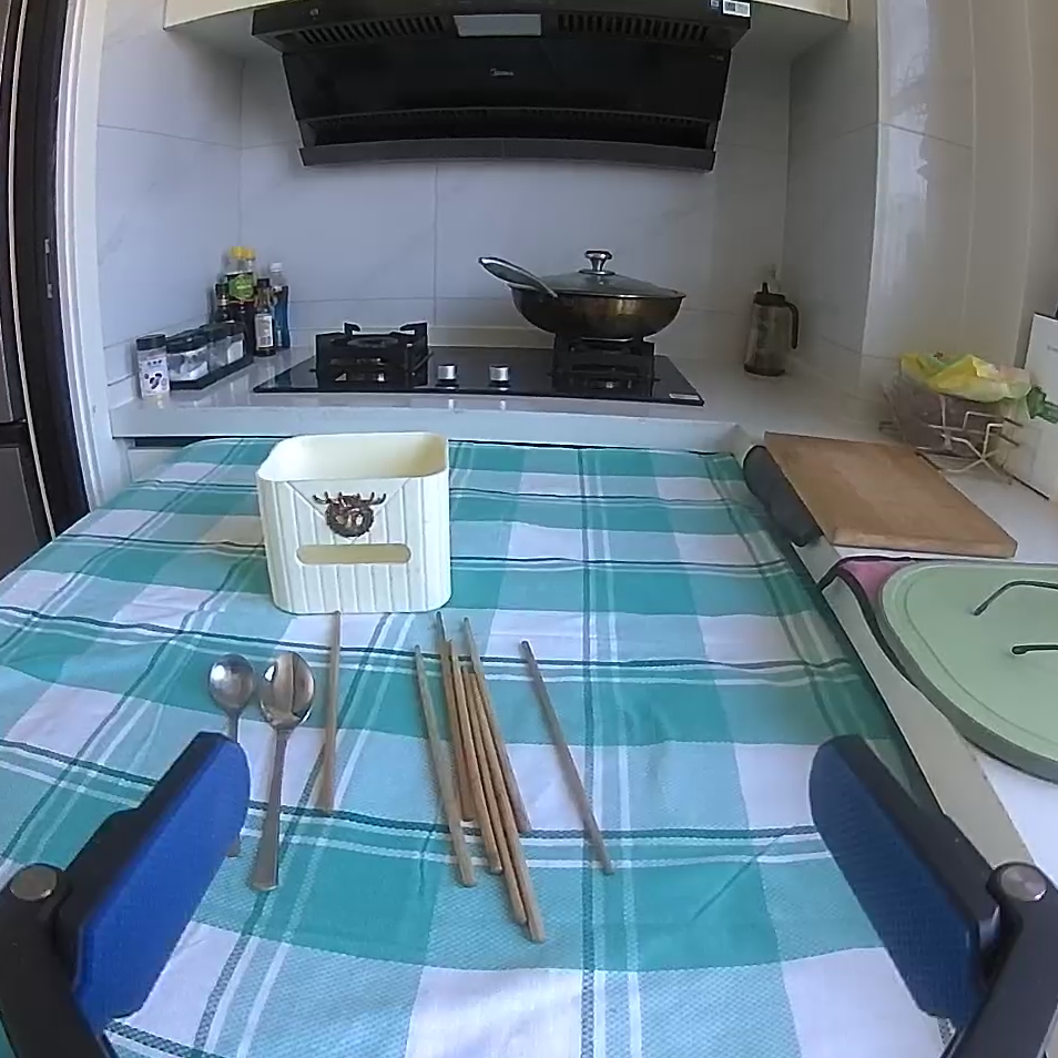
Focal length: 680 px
### Determine the physical width of the cream utensil holder box at x=356, y=510. Use millimetres.
157

### Find which of the wok and the green checked cloth lies farther from the camera.
wok

### Tell me which of the cream utensil holder box at x=356, y=510 and the wooden cutting board is more distant from the lens.
wooden cutting board

